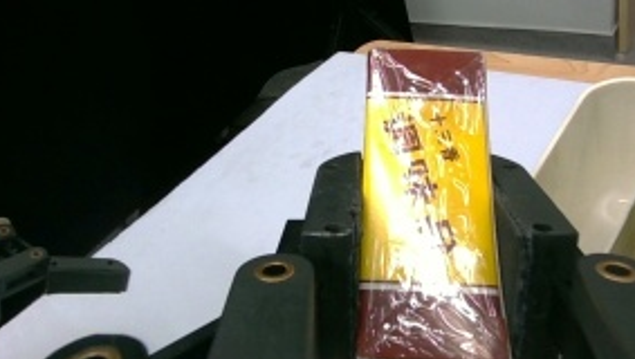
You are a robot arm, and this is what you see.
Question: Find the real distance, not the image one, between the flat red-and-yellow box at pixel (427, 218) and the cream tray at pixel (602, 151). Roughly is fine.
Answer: Between the flat red-and-yellow box at pixel (427, 218) and the cream tray at pixel (602, 151), the distance is 24 centimeters.

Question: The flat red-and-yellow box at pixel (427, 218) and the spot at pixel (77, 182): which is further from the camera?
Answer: Given the flat red-and-yellow box at pixel (427, 218) and the spot at pixel (77, 182), the farther one from the lens is the spot at pixel (77, 182).

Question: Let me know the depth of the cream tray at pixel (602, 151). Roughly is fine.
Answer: The image puts the cream tray at pixel (602, 151) at a depth of 28 centimeters.

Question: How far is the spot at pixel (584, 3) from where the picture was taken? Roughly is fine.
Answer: Looking through the camera, the spot at pixel (584, 3) is about 131 centimeters away.

